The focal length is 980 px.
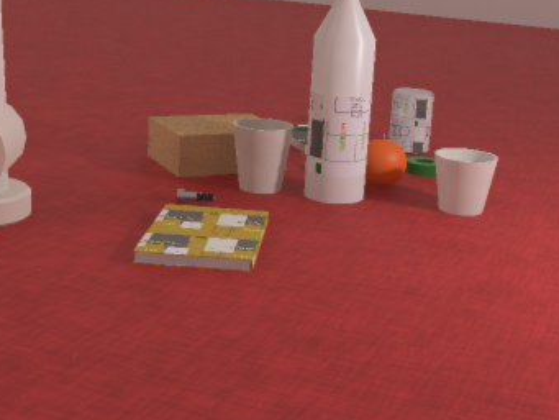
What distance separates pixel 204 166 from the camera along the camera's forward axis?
1516 mm

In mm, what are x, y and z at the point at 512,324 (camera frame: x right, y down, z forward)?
(241, 118, 1005)

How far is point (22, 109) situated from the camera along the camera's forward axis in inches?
76.41

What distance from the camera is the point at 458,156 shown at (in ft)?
4.72

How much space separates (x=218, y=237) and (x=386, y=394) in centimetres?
40.5

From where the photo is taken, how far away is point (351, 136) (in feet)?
4.55

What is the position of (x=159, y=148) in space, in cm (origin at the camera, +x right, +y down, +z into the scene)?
(-18.9, -9.7, 157.0)

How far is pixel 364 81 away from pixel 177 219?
33.7cm

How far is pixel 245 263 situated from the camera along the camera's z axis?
44.04 inches

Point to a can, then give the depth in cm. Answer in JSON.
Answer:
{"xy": [412, 120], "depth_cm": 173.3}

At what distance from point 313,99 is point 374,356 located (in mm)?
567

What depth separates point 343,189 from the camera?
4.617 feet

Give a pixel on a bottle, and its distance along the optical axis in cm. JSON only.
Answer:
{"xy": [340, 102], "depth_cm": 137.1}

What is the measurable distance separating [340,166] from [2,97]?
1.520 feet

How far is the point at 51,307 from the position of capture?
39.00 inches

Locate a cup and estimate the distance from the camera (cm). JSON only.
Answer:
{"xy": [261, 153], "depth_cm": 141.6}

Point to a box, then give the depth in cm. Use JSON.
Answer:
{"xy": [194, 143], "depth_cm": 149.8}

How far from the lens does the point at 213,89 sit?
2.30 m
